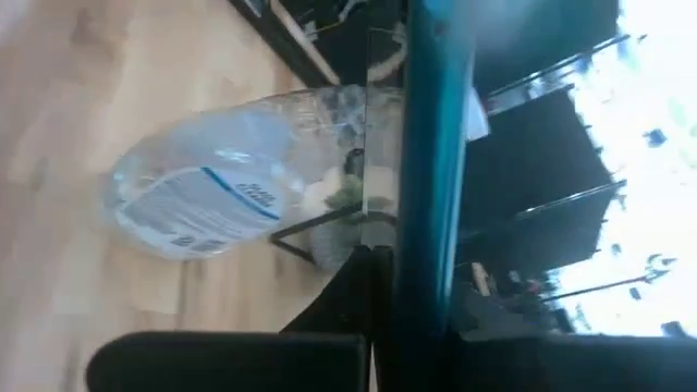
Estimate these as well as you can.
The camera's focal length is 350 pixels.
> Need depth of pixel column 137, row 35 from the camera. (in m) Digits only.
0.359
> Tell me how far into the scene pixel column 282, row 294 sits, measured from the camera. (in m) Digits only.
0.426
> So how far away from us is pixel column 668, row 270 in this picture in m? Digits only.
2.446
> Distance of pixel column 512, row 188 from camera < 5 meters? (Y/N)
Y
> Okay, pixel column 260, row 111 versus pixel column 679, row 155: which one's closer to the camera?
pixel column 260, row 111
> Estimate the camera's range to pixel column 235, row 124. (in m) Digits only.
0.227
